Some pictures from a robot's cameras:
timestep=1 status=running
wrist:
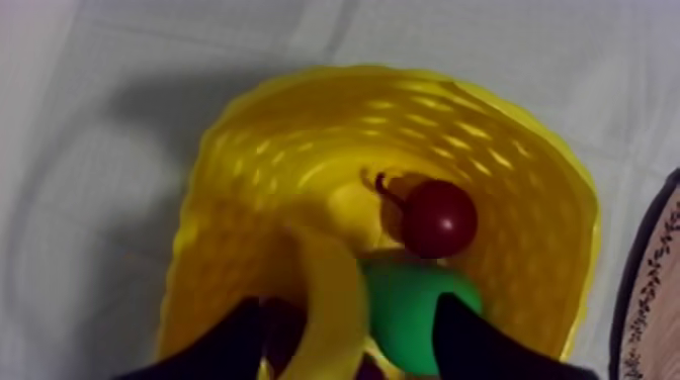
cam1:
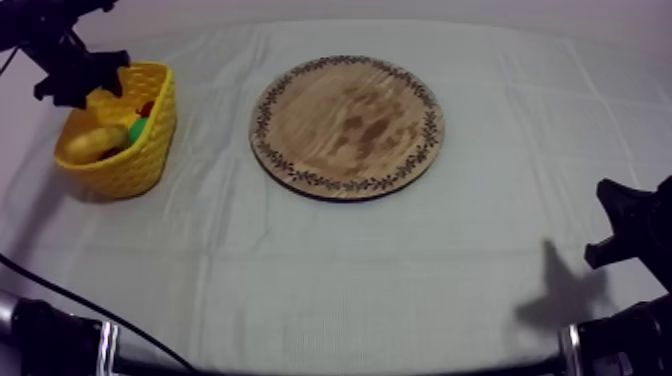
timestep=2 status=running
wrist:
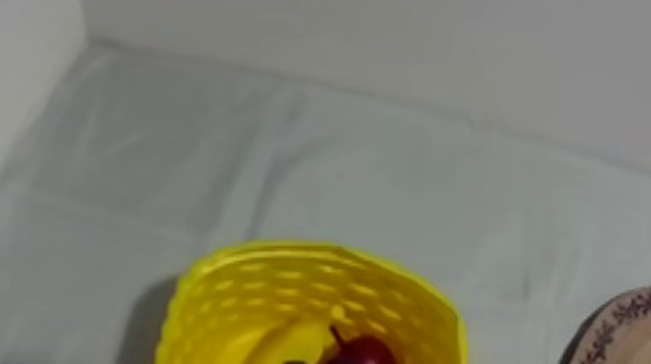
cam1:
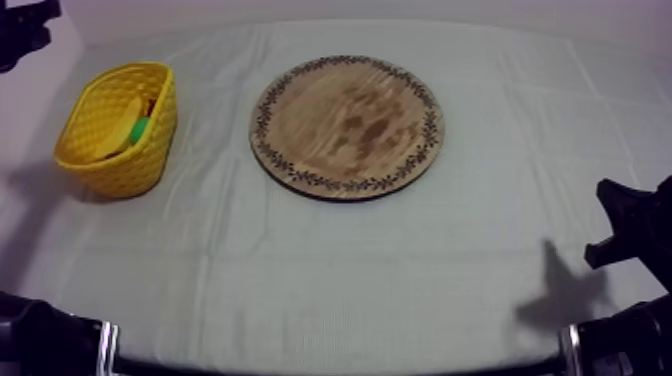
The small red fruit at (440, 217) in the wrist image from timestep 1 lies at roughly 23.6 cm from the camera.
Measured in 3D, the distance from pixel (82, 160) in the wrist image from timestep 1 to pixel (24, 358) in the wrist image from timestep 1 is 21.8 cm.
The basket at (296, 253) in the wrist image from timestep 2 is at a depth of 38.8 cm.
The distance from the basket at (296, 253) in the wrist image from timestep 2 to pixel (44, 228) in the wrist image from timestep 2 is 26.1 cm.
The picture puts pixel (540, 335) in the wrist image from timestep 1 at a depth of 17.9 cm.
